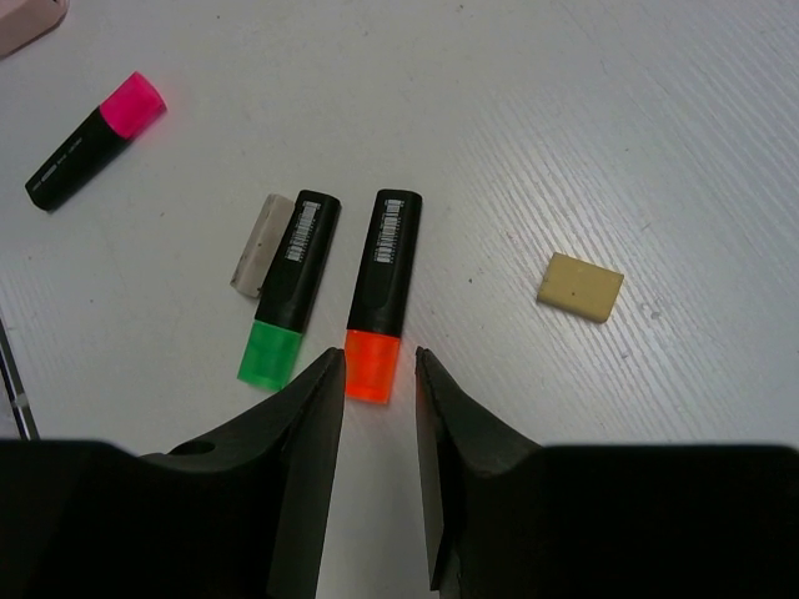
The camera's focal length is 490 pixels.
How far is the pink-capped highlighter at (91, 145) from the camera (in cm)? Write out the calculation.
Actual size ≈ 10.6 cm
Opposite edges: (33, 200), (154, 87)
Size in pixels = √((154 - 33)² + (200 - 87)²) = 166 px
Depth = focal length · actual size / size in pixels = 490 · 10.6 / 166 = 31.3 cm
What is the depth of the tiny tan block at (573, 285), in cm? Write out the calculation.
Actual size ≈ 3.2 cm
Opposite edges: (545, 275), (614, 300)
Size in pixels = √((614 - 545)² + (300 - 275)²) = 73 px
Depth = focal length · actual size / size in pixels = 490 · 3.2 / 73 = 21.5 cm
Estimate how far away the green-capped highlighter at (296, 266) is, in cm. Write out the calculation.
Actual size ≈ 10.4 cm
Opposite edges: (260, 387), (318, 193)
Size in pixels = √((318 - 260)² + (387 - 193)²) = 202 px
Depth = focal length · actual size / size in pixels = 490 · 10.4 / 202 = 25.2 cm
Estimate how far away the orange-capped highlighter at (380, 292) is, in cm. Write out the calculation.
Actual size ≈ 10.5 cm
Opposite edges: (363, 400), (397, 189)
Size in pixels = √((397 - 363)² + (400 - 189)²) = 214 px
Depth = focal length · actual size / size in pixels = 490 · 10.5 / 214 = 24.0 cm
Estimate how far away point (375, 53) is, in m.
0.27
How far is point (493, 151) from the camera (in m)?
0.25
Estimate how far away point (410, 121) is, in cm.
26.0
